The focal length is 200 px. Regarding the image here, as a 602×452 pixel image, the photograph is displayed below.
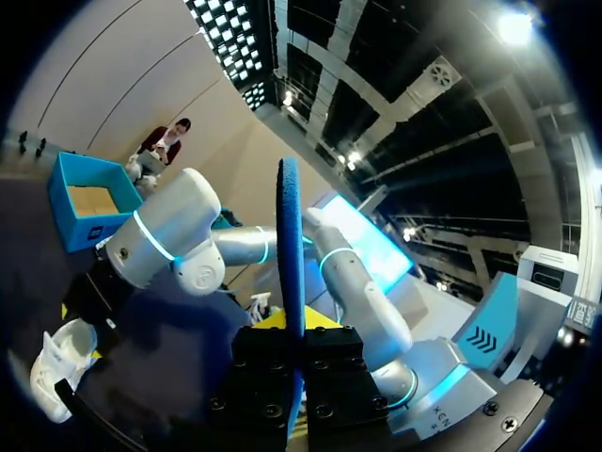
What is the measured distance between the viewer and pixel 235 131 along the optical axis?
2.36 m

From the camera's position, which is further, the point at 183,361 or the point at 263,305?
the point at 263,305

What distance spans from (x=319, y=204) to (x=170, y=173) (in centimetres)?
195.9

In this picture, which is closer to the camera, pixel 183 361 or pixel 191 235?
pixel 191 235

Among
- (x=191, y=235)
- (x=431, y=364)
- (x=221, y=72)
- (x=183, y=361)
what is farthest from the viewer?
(x=221, y=72)

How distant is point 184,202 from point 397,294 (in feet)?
8.31

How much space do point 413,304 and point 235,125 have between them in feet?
11.04

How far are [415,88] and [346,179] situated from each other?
4.62 meters

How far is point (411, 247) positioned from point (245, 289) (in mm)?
6553

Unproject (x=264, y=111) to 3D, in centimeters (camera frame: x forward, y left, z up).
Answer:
(671.7, 135.4, 466.2)

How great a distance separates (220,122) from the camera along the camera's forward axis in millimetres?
2144

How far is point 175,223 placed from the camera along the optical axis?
0.23 meters

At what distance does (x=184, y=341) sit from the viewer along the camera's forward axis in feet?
1.65

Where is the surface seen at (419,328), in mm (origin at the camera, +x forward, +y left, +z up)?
(2173, -1690, -1363)

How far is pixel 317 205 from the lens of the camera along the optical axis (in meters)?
2.25

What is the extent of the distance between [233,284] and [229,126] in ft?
6.63

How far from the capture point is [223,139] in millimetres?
2332

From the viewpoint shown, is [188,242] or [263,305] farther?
[263,305]

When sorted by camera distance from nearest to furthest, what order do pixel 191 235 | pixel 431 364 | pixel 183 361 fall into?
pixel 191 235 → pixel 431 364 → pixel 183 361

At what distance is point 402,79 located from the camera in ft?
8.09

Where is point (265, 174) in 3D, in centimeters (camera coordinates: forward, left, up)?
(234.1, 41.0, 68.4)

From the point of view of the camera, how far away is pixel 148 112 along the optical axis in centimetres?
137.2

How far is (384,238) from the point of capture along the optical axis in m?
1.68
